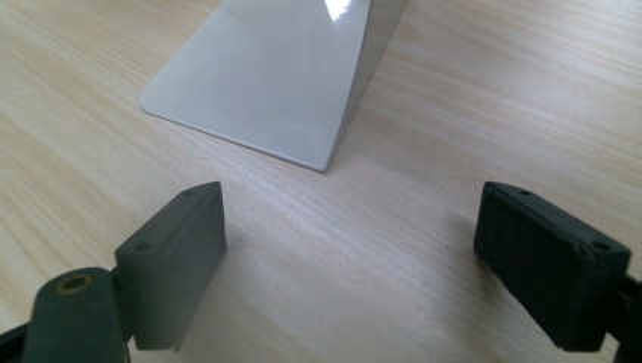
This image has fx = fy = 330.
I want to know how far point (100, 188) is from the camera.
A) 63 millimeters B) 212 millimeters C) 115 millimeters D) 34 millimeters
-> C
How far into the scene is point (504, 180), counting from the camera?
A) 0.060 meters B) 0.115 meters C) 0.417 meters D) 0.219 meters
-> B
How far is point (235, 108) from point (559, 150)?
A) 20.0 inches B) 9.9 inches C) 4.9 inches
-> C
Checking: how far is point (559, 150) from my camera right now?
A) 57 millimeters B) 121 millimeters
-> B
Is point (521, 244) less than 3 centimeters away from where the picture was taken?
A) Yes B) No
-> B
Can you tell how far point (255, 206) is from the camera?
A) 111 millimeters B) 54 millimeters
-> A
